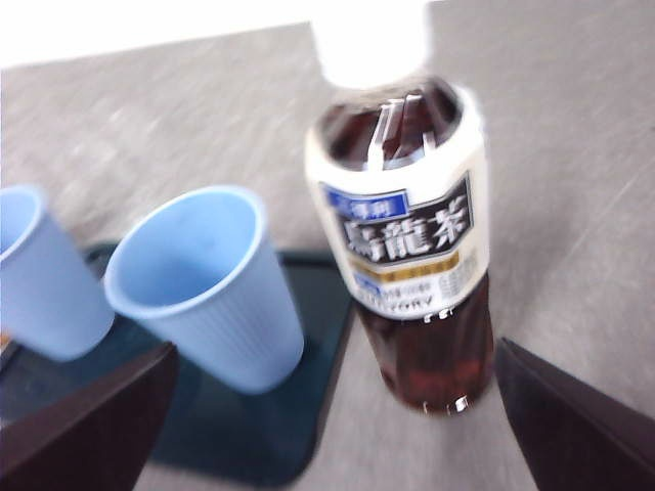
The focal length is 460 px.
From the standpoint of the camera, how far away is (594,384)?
24.5cm

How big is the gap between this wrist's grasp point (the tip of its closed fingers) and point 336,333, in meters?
0.177

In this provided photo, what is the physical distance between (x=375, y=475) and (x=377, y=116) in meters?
0.189

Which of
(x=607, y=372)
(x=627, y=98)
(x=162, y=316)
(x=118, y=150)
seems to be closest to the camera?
(x=162, y=316)

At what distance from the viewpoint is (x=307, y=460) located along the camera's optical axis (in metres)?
0.250

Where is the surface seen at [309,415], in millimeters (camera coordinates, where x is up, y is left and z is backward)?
(-99, 15, -265)

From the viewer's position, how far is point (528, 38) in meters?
0.484

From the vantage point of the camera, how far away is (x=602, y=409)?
8.4cm

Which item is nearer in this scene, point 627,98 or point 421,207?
point 421,207

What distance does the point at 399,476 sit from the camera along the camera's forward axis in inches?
9.39

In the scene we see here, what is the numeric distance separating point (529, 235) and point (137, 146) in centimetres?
43.1

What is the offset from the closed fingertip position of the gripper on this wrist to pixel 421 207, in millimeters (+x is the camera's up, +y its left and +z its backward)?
(41, -26, -20)

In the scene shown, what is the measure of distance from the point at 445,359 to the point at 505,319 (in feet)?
0.288

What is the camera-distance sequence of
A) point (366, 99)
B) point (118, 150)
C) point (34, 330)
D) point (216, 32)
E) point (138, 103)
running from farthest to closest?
point (216, 32) → point (138, 103) → point (118, 150) → point (34, 330) → point (366, 99)

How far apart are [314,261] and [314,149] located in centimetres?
19.9

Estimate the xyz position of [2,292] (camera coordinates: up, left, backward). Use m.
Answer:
(-0.028, 0.195, -0.271)

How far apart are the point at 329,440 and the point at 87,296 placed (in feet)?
0.627

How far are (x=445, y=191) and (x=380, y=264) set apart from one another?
0.037 m

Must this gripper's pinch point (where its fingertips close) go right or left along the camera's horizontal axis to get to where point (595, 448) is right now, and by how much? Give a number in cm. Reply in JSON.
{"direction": "right", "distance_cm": 4.5}

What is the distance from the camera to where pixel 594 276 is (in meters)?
0.287

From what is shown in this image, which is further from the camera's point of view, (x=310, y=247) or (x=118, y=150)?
(x=118, y=150)

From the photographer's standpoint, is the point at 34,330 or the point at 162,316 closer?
the point at 162,316

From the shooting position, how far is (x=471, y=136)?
14.2 centimetres

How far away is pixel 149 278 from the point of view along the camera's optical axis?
0.799 ft

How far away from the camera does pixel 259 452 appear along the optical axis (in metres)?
0.258

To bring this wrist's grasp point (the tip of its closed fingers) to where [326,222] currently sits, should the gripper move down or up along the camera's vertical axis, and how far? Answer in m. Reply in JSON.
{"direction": "up", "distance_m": 0.038}

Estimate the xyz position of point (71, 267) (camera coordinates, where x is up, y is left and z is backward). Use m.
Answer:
(-0.015, 0.172, -0.301)
